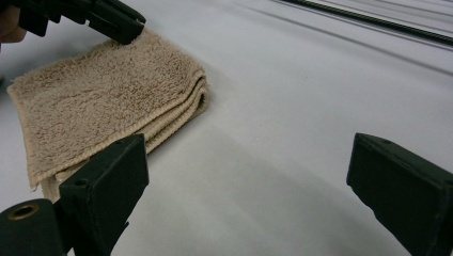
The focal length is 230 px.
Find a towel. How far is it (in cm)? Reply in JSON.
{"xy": [115, 93], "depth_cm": 17.4}
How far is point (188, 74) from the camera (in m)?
0.169
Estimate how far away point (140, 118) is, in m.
0.156
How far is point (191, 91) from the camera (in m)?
0.165
